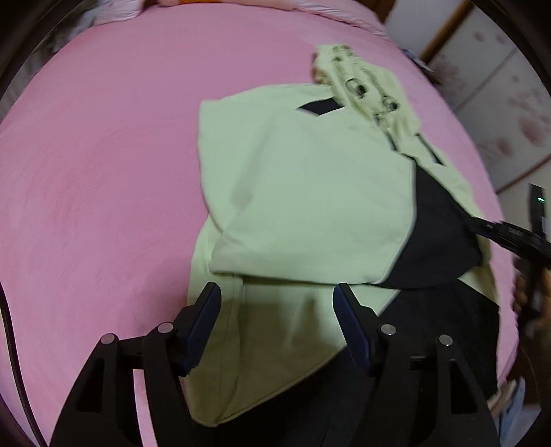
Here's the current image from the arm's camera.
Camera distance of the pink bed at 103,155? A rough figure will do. about 6 in
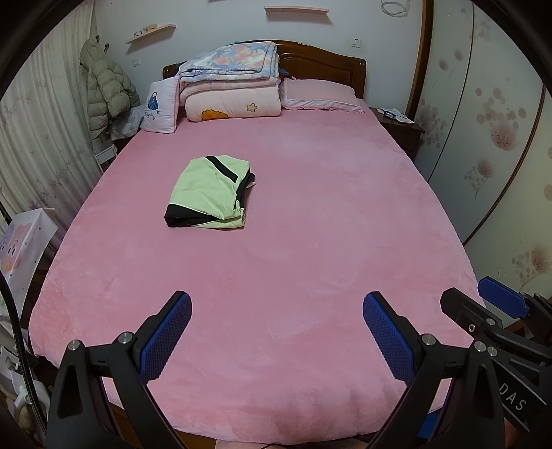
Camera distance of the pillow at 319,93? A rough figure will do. about 51 in
